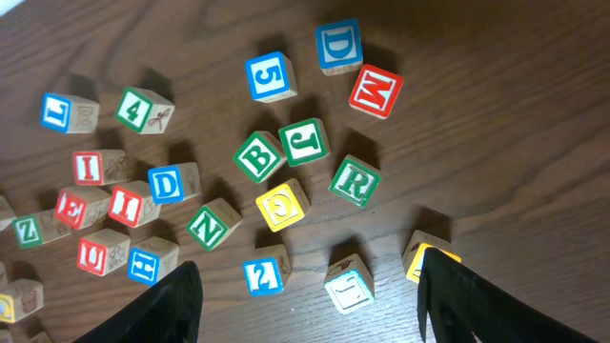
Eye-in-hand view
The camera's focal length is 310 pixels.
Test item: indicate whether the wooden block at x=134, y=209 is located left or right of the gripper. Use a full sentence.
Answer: Aligning the TCP with the wooden block at x=134, y=209 requires a shift to the left.
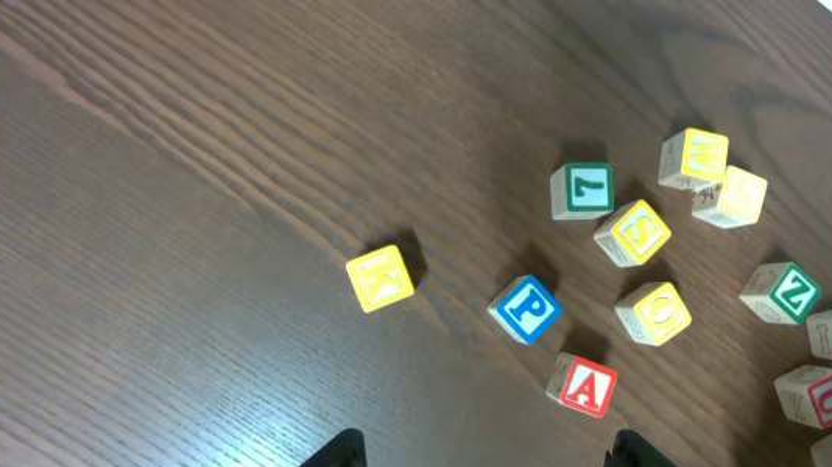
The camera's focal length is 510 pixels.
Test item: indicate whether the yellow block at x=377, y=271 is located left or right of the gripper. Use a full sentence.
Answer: Aligning the TCP with the yellow block at x=377, y=271 requires a shift to the left.
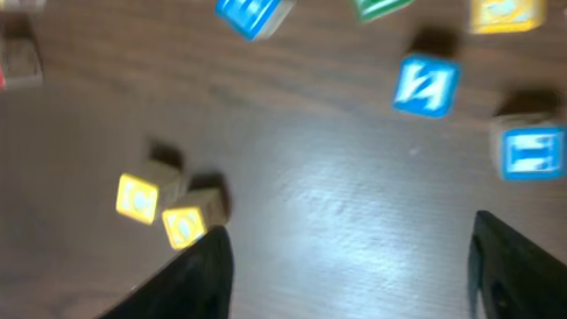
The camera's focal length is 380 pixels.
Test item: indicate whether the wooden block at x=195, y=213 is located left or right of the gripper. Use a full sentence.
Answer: Aligning the TCP with the wooden block at x=195, y=213 requires a shift to the left.
